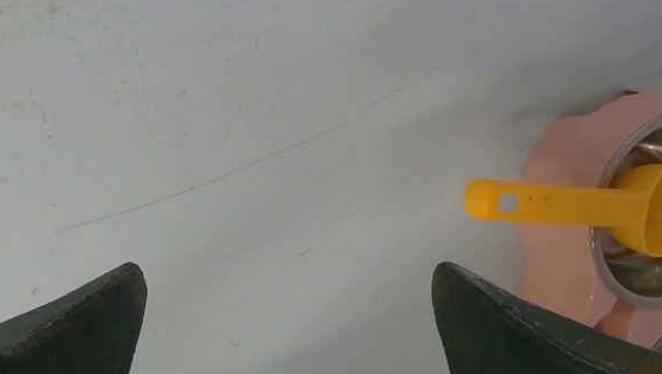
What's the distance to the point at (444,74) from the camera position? It's about 0.334 m away.
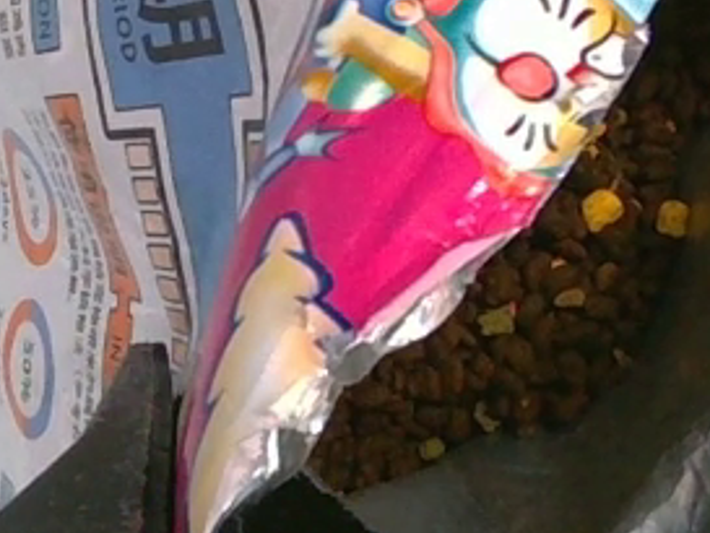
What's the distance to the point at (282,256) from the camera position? It's about 0.094 m away.
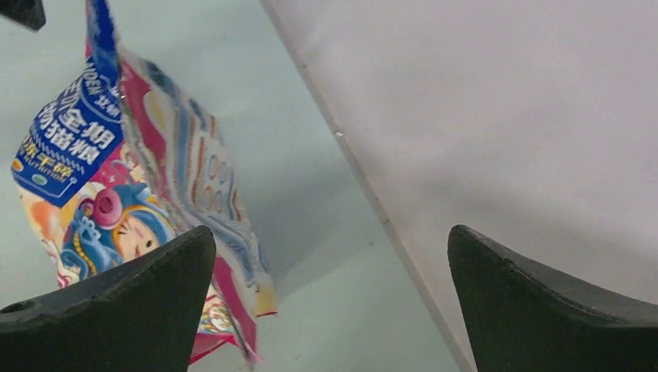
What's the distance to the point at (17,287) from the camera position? It's about 0.422 m away.
